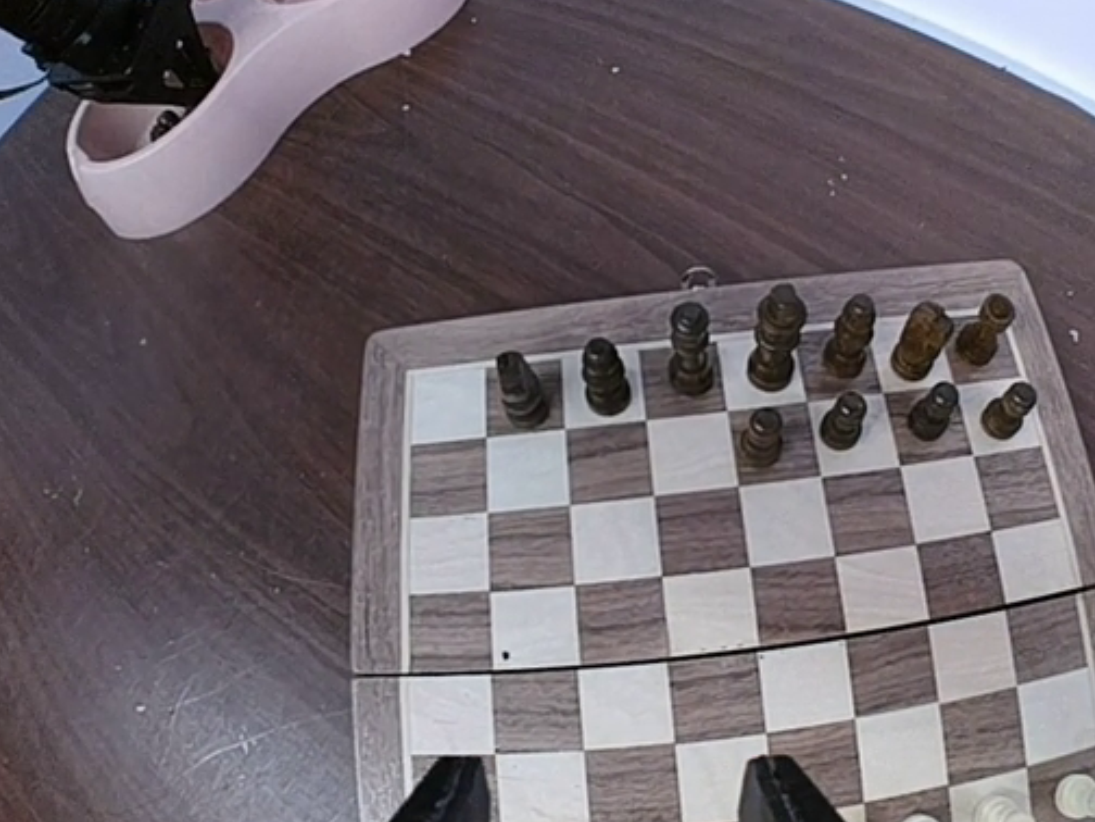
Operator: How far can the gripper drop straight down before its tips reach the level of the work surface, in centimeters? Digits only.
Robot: 17.4
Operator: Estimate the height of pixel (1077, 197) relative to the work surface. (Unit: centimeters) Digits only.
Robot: 0.0
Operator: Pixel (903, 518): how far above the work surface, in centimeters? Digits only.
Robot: 2.5
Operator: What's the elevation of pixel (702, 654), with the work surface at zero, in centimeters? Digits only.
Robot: 2.5
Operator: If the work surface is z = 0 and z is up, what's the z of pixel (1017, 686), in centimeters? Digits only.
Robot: 2.6
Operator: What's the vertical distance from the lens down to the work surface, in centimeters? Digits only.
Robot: 28.0
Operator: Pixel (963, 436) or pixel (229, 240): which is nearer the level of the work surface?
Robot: pixel (229, 240)
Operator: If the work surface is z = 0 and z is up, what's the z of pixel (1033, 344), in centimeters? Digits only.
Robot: 2.5
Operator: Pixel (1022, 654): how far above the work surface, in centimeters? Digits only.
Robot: 2.6
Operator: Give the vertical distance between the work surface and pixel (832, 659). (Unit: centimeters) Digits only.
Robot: 2.6
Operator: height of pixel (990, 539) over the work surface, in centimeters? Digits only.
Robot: 2.6
